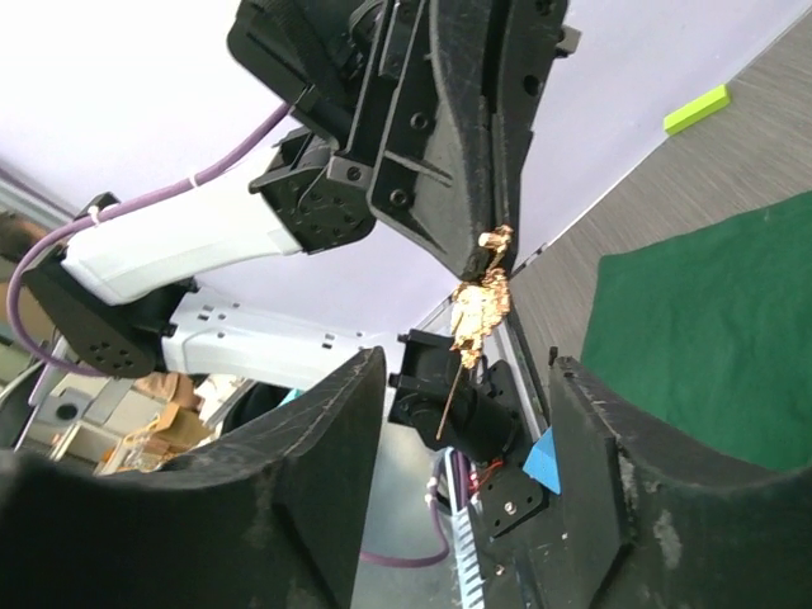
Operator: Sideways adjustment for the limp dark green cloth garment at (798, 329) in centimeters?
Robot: right by 24
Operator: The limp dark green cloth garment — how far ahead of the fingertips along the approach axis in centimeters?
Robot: 16
